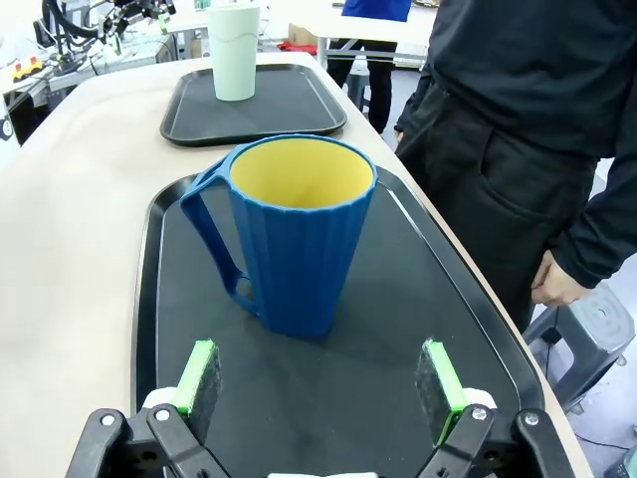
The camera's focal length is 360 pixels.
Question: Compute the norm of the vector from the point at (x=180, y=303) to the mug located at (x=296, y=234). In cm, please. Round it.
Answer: 14 centimeters.

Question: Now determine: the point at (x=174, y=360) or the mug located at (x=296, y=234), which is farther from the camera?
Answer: The point at (x=174, y=360).

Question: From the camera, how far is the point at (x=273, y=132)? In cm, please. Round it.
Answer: 47 centimeters.

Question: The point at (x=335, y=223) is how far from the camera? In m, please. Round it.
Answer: 0.17 meters.

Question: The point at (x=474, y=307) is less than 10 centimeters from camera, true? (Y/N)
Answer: N.

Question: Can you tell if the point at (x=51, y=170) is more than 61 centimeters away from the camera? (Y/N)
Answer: N.

